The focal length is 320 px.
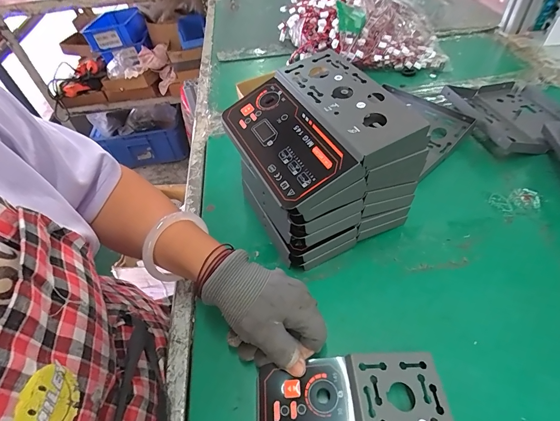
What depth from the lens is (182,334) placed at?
31.8cm

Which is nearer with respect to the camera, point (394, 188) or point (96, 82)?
point (394, 188)

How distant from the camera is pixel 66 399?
173mm

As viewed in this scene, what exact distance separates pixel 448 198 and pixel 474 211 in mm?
32

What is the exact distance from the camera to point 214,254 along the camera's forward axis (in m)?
0.28

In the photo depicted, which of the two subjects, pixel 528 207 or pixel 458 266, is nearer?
pixel 458 266

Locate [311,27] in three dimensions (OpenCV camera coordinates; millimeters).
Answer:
(64, -367, 649)

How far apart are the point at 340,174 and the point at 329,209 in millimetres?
42

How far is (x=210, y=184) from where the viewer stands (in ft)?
1.50

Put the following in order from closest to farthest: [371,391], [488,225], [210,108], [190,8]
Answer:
[371,391]
[488,225]
[210,108]
[190,8]

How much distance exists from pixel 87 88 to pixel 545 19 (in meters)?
1.56

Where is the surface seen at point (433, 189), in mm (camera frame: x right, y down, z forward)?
(195, -26, 409)

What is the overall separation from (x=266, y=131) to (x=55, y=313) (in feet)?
0.72

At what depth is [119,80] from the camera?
1.31m

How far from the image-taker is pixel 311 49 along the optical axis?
63.6cm

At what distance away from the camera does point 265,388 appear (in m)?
0.26

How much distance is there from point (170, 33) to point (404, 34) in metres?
1.06

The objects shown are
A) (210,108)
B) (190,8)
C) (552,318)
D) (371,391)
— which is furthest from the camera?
(190,8)

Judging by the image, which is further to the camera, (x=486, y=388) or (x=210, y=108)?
(x=210, y=108)

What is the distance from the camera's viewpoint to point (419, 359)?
10.54 inches

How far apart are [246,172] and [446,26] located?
0.62 metres

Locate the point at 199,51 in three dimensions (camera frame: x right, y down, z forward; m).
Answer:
(-0.312, -0.610, 1.246)

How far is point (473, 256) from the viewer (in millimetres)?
346
